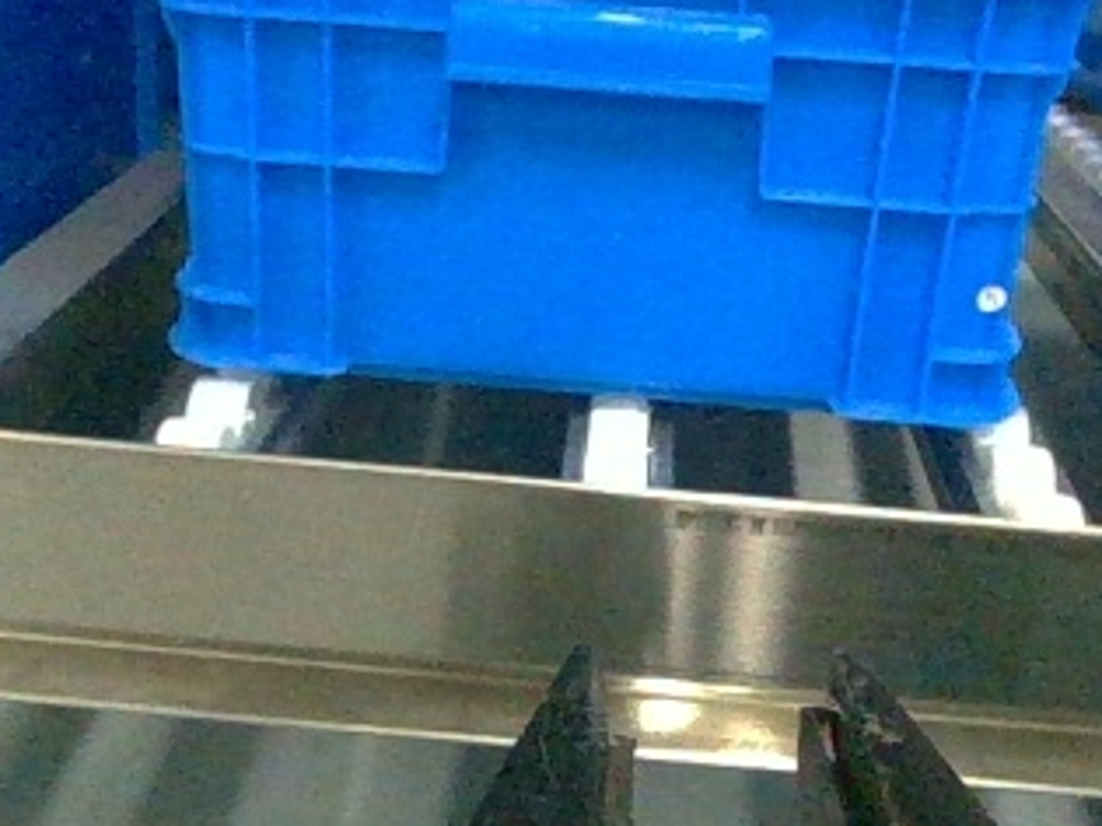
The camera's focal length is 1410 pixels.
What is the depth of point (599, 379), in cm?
51.2
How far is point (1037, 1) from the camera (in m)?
0.45
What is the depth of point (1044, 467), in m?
0.51
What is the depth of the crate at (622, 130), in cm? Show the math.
Actual size ≈ 28.8 cm
Edges: (183, 96), (1038, 163)
Size in the image = √((1038 - 183)² + (163 - 96)²) = 858 px
Distance = focal length · actual size / size in the image = 1410 · 28.8 / 858 = 47.3 cm
